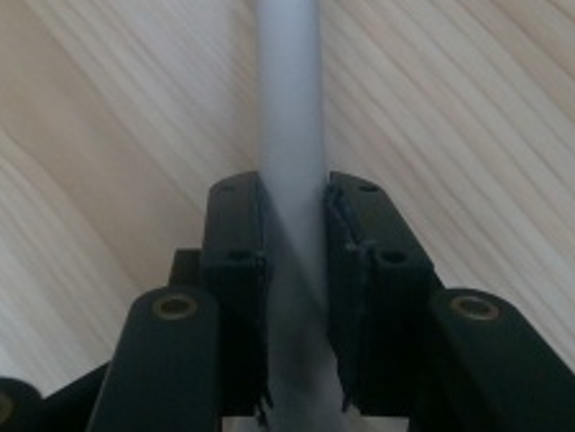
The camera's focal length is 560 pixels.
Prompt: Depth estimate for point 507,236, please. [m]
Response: 0.138m

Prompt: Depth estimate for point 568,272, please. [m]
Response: 0.138m

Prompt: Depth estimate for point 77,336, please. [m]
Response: 0.111m

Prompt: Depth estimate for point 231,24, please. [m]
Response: 0.139m

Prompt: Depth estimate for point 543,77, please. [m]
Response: 0.154m

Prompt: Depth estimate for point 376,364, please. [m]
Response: 0.081m

